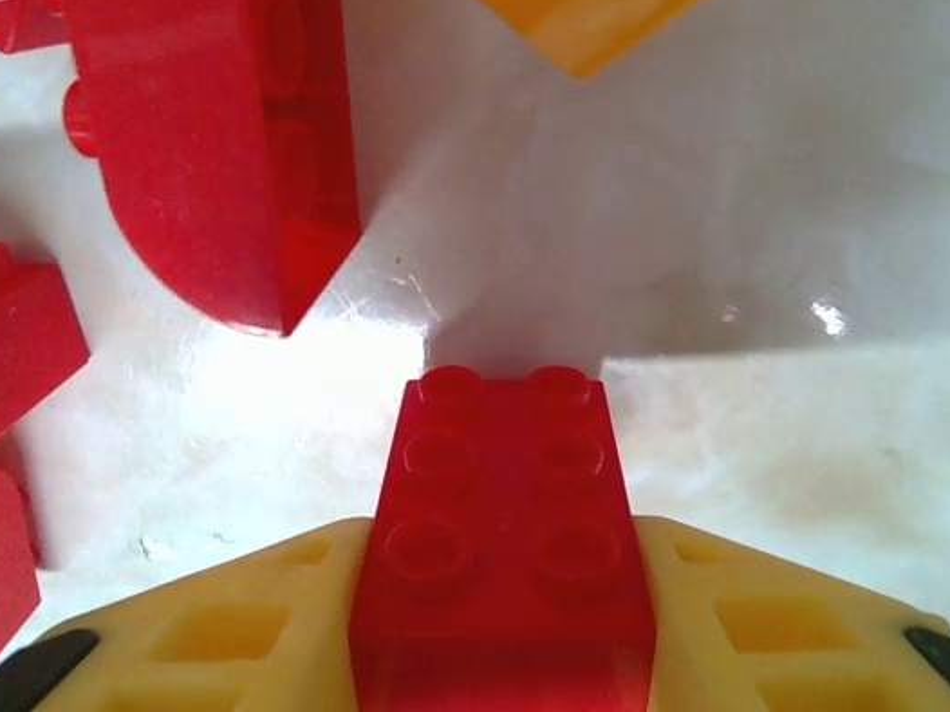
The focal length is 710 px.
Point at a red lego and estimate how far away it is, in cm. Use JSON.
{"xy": [504, 599], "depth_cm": 7.5}
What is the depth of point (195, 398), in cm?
12.8
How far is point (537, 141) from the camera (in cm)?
10.2
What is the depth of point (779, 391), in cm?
11.5
